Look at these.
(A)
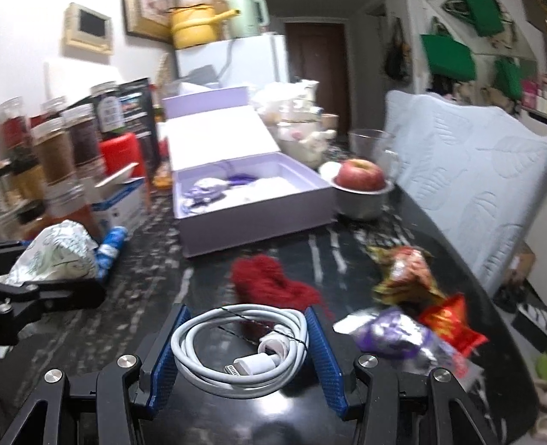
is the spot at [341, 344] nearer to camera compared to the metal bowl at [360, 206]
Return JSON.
{"estimate": true}
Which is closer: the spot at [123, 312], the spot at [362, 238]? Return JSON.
{"estimate": "spot at [123, 312]"}
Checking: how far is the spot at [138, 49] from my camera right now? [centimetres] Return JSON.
{"estimate_cm": 80.7}
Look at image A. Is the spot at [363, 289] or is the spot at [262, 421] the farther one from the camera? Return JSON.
{"estimate": "spot at [363, 289]"}
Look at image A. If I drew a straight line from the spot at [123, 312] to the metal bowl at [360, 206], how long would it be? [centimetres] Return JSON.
{"estimate_cm": 33.5}
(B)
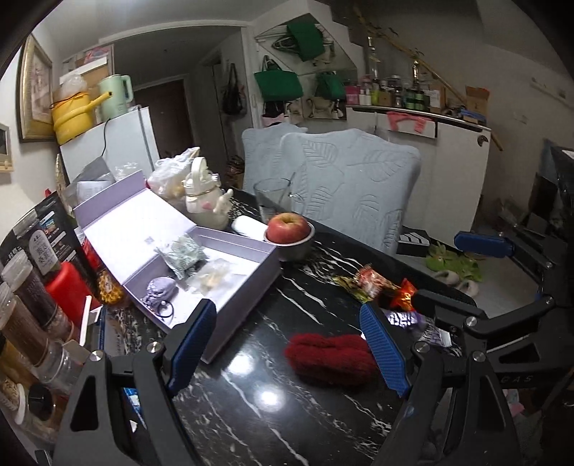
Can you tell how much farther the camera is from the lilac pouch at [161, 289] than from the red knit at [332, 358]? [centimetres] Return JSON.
{"estimate_cm": 15.2}
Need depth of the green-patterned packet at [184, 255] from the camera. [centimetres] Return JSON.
{"estimate_cm": 40.3}
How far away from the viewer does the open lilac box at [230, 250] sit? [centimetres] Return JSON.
{"estimate_cm": 46.1}
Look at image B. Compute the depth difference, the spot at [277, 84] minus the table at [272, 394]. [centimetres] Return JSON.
{"estimate_cm": 139.4}
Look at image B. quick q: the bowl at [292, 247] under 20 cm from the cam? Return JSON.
{"estimate": false}
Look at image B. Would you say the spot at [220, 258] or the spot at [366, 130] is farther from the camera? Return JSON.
{"estimate": "spot at [366, 130]"}
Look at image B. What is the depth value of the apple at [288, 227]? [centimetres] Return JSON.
{"estimate_cm": 38.7}
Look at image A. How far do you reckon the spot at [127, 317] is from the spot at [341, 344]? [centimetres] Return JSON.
{"estimate_cm": 24.6}
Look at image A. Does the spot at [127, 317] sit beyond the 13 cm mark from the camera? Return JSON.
{"estimate": true}
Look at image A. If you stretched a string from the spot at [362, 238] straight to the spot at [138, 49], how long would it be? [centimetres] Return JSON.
{"estimate_cm": 108.7}
